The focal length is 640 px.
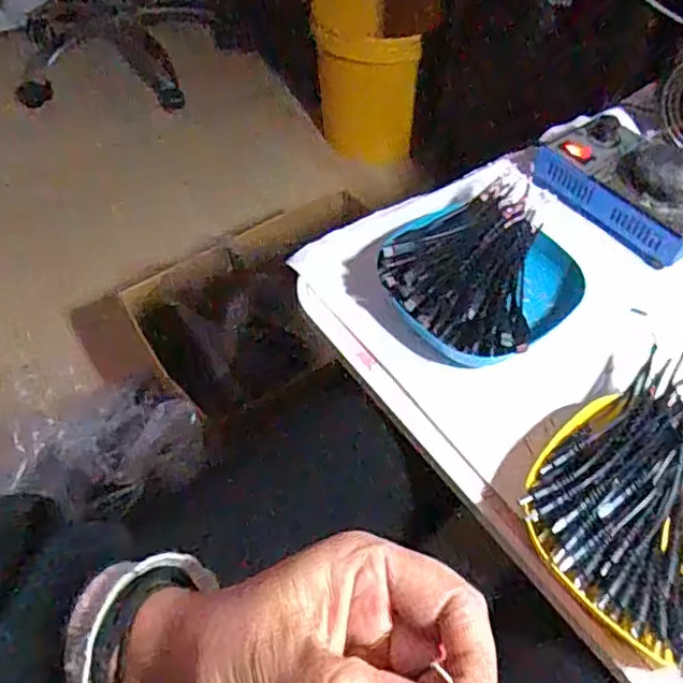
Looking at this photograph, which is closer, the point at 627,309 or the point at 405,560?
the point at 405,560

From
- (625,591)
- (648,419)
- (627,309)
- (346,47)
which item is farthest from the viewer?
(346,47)

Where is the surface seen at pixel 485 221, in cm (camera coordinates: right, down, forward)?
(11.6, -9.6, 50.1)

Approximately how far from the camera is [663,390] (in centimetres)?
40.7

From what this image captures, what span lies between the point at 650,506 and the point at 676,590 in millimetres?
44

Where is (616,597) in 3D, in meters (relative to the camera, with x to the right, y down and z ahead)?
(0.146, 0.134, 0.340)

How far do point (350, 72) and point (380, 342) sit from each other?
0.834 metres

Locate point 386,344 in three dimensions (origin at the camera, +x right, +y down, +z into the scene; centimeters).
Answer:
(3.5, 0.1, 48.2)

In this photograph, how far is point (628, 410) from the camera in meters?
0.398

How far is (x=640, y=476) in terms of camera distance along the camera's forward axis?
0.372 metres

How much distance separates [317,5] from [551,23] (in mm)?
432

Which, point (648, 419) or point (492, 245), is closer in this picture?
point (648, 419)

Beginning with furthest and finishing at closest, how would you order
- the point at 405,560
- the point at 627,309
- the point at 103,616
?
1. the point at 627,309
2. the point at 103,616
3. the point at 405,560

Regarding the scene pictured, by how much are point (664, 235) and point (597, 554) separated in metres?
0.279

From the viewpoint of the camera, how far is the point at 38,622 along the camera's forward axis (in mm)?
315

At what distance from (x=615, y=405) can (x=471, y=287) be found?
131 millimetres

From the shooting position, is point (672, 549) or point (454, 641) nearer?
point (454, 641)

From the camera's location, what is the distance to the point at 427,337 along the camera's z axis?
1.471 ft

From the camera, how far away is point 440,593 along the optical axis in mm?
218

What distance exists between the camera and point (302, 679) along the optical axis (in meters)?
0.203

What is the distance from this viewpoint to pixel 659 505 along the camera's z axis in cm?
36.7

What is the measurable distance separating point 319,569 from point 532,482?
183 millimetres

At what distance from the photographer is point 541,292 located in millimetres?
487
